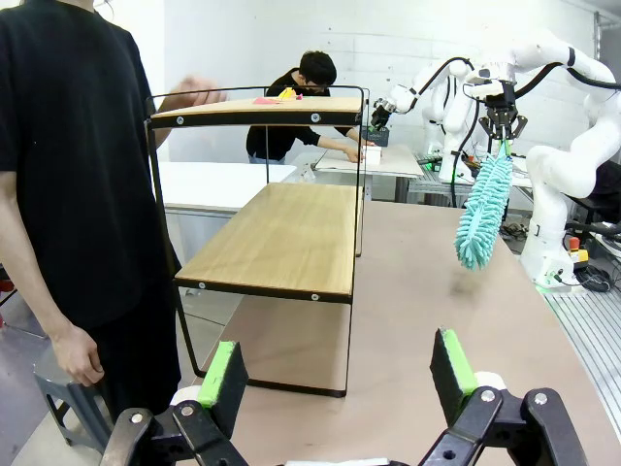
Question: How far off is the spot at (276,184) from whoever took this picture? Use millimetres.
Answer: 710 millimetres.

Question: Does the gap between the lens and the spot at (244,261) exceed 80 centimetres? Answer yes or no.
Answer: No.

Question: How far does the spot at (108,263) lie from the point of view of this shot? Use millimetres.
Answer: 536 millimetres.

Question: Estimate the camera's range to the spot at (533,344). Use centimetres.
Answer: 49.7 centimetres.

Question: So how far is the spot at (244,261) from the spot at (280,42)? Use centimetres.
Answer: 339.2 centimetres.

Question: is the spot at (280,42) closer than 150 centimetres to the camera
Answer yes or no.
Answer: No.

